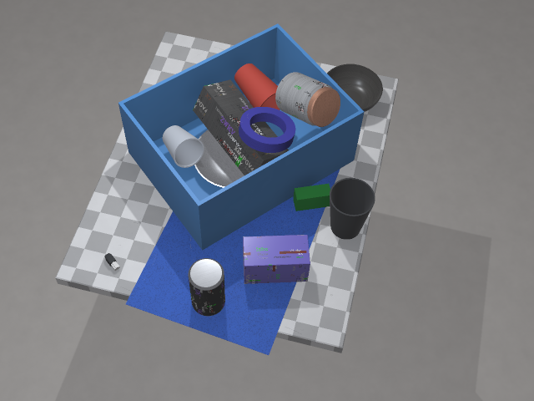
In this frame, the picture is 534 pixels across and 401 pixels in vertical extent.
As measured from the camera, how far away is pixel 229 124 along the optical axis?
1593mm

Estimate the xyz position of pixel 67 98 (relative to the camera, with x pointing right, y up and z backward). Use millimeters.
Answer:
(-729, 373, -2807)

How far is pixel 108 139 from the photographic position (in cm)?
271.2

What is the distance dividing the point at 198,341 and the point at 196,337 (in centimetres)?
1.2

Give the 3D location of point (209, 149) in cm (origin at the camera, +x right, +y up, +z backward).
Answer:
(-12.6, 11.1, -169.8)

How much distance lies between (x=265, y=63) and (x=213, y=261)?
21.74 inches

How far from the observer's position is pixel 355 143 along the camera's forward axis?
5.402 ft

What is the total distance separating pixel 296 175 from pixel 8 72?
5.546 feet

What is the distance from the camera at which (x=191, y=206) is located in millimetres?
1477

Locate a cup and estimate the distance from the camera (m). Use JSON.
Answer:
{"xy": [186, 150], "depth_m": 1.669}

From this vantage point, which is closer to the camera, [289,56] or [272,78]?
[289,56]

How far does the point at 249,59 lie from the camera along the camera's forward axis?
5.620ft

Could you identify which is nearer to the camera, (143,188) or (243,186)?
(243,186)

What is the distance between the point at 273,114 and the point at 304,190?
17.2 cm

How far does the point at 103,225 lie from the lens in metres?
1.60

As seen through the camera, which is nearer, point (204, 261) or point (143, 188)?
point (204, 261)

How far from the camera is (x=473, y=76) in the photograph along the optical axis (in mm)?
2918

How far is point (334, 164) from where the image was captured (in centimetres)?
166.2

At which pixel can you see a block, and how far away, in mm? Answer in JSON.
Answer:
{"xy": [311, 197], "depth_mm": 1599}
